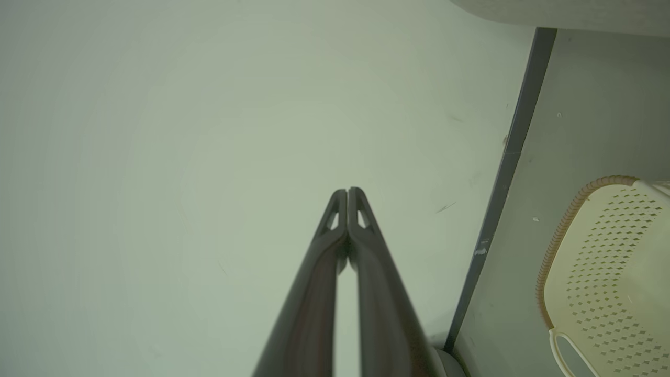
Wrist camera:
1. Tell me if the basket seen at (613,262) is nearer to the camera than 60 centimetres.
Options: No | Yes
Yes
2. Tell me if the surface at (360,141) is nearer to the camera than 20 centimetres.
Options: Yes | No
No
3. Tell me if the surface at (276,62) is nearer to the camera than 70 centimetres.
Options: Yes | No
Yes
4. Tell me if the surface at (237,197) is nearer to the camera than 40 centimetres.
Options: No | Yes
No
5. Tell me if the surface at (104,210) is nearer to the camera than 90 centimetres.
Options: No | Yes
Yes
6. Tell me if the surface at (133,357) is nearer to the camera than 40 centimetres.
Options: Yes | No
No
